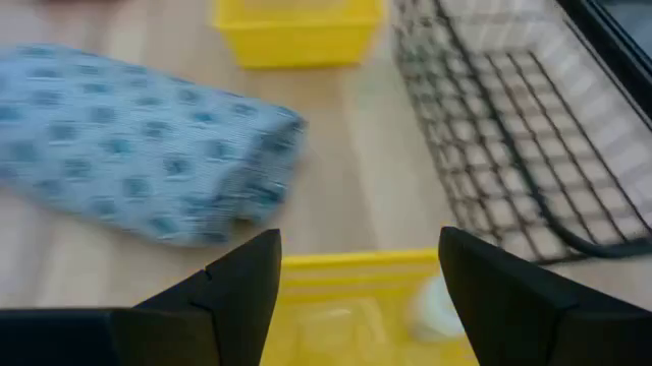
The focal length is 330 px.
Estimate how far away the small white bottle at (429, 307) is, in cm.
17.9
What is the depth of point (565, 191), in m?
0.276
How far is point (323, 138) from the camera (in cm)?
29.6
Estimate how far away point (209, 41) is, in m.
0.360
